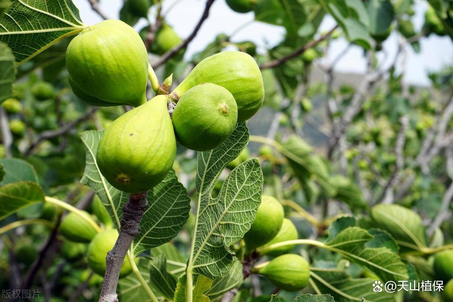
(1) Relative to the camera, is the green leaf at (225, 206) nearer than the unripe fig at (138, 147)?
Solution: no
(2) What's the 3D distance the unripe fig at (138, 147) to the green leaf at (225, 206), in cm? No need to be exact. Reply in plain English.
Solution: The unripe fig at (138, 147) and the green leaf at (225, 206) sit about 8 centimeters from each other.
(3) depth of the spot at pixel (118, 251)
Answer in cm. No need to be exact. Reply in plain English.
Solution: The estimated depth of the spot at pixel (118, 251) from the camera is 31 centimeters.
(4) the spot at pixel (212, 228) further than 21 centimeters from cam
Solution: yes
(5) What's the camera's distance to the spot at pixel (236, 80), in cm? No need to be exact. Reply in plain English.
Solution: The distance from the camera to the spot at pixel (236, 80) is 32 centimeters.
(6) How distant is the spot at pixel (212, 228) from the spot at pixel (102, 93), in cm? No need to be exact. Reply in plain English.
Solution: The estimated distance from the spot at pixel (212, 228) to the spot at pixel (102, 93) is 10 centimeters.
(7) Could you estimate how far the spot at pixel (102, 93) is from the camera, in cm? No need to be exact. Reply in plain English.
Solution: In this image, the depth of the spot at pixel (102, 93) is roughly 31 centimeters.
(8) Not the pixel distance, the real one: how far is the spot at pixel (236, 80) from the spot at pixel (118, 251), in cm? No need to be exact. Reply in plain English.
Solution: Straight-line distance, the spot at pixel (236, 80) to the spot at pixel (118, 251): 11 centimeters.
